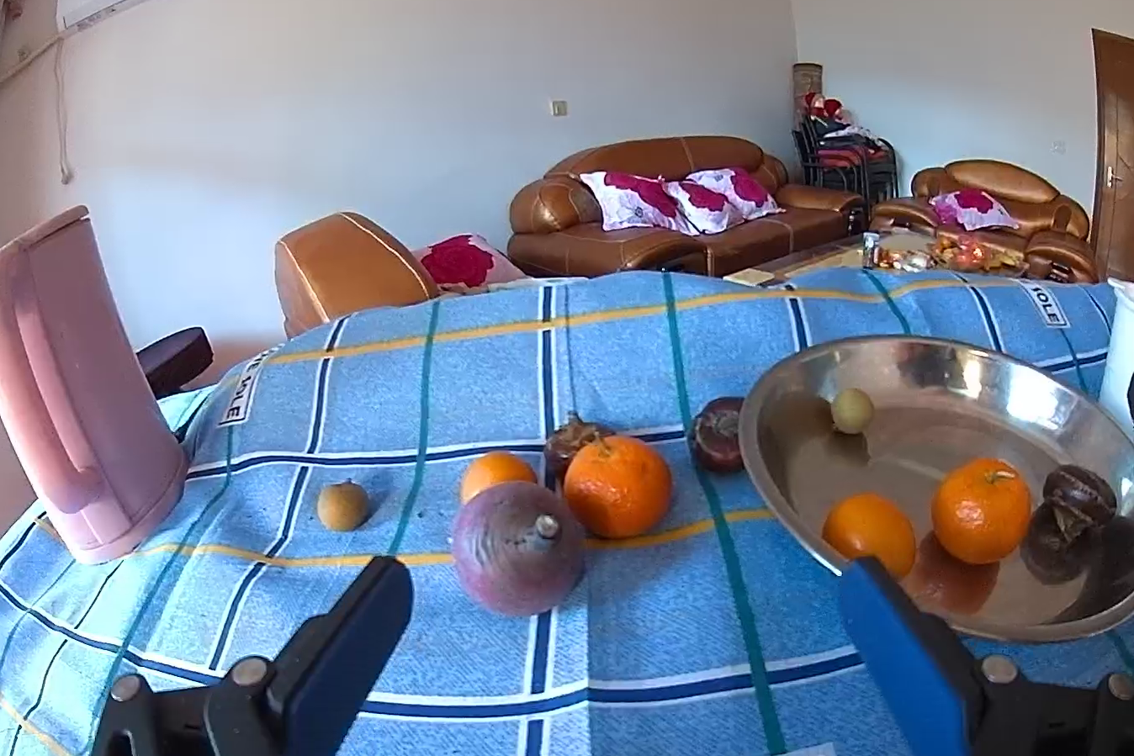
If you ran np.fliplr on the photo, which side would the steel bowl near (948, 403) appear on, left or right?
left

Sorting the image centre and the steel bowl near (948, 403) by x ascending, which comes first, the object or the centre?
the centre

